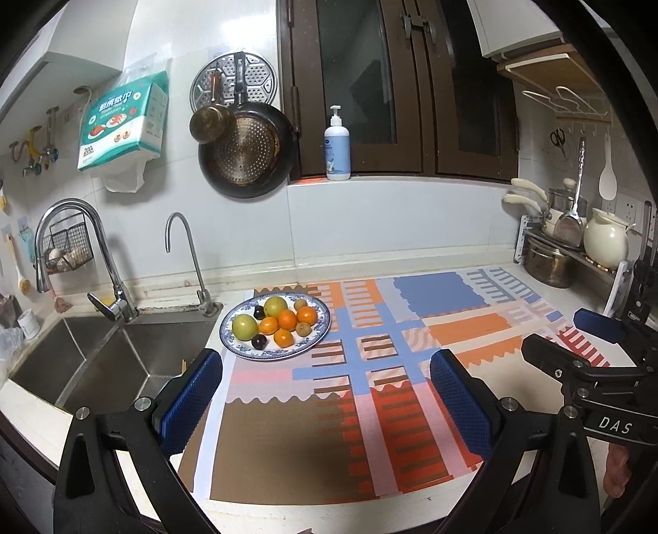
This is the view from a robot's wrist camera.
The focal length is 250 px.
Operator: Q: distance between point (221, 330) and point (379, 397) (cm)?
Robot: Best guess: 32.2 cm.
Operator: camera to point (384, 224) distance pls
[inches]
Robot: It's 24.4 in away.
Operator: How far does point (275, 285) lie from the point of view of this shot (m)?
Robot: Depth: 0.638 m.
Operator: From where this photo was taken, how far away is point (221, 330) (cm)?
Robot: Depth: 46.1 cm.
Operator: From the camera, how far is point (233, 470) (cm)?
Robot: The camera is 22.2 cm from point (233, 470).
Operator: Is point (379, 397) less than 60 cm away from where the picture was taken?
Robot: yes
